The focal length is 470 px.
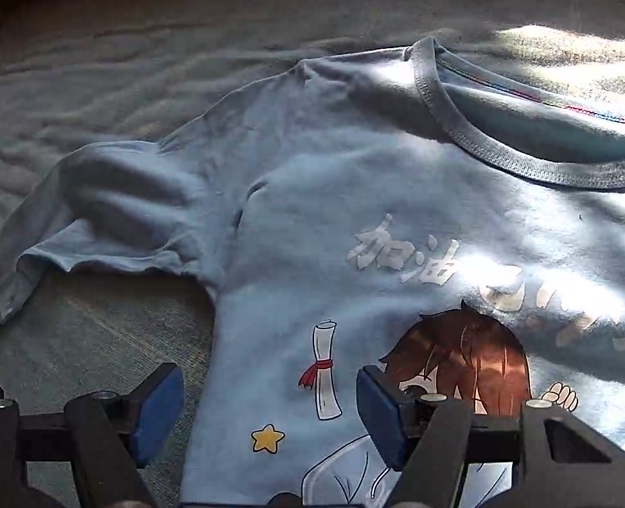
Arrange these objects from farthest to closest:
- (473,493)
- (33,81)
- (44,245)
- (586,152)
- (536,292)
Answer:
(33,81), (44,245), (586,152), (536,292), (473,493)

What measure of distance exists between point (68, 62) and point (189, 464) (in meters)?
0.464

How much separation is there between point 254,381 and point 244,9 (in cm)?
32.7

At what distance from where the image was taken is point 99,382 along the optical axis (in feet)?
0.783

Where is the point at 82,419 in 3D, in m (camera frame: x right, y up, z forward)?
(-0.043, -0.031, 0.079)

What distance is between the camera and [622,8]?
252 millimetres

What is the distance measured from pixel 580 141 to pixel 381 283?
13.0 cm

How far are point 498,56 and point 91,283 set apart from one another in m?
0.292

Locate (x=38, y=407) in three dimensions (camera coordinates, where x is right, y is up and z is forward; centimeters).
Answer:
(-16.4, -9.3, 24.4)

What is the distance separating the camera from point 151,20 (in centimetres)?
43.7

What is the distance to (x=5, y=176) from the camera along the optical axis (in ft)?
1.265

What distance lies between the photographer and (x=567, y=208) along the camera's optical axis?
0.674ft

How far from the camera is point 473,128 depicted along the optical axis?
242mm

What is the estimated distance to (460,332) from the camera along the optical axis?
196 millimetres

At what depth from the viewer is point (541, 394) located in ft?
0.570

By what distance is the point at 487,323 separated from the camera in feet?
0.635

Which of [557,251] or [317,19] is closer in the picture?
[557,251]

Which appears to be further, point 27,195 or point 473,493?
point 27,195

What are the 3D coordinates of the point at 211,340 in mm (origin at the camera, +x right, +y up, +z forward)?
(-50, -43, 232)

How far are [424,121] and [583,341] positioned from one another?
0.476 feet

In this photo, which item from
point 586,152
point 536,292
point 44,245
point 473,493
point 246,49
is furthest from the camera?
point 246,49

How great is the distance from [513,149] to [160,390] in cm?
20.9

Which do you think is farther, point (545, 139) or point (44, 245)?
point (44, 245)
